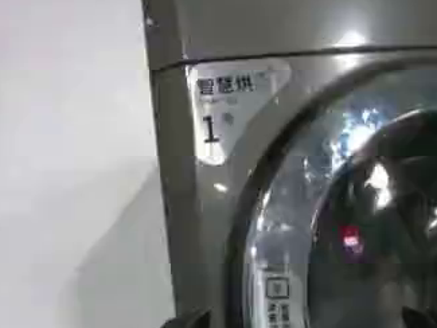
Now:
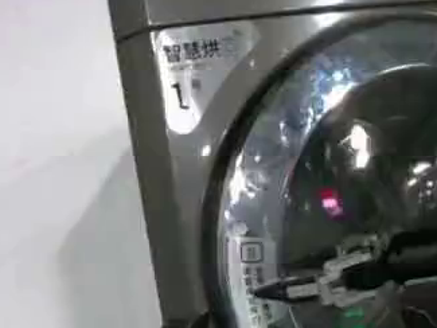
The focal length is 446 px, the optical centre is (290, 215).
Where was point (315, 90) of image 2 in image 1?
[345, 128]
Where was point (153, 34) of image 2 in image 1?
[188, 67]
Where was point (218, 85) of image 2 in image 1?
[249, 119]
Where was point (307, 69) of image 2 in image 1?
[337, 107]
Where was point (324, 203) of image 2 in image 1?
[346, 241]
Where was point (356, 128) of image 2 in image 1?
[380, 167]
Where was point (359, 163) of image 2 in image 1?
[381, 202]
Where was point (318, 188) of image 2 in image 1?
[341, 226]
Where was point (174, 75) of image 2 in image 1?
[206, 108]
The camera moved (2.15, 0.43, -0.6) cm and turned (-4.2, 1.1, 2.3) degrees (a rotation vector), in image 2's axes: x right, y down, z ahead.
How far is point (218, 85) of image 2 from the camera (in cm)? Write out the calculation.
Match in image 1: (249, 119)
Lens distortion: small
Without the rotation = (249, 119) rotated by (4.2, -1.1, -2.3) degrees = (235, 86)
Disparity in x = 235 - 218 = 17 px
Pixels from centre = 235 - 290 = -55 px
Depth = (focal length × move right - pixels from centre × move ahead) / disparity = (446 × 2.15 - (-55) × (-0.6)) / 17 = (958.9 - 33) / 17 = 925.9 / 17 = 54.5 cm
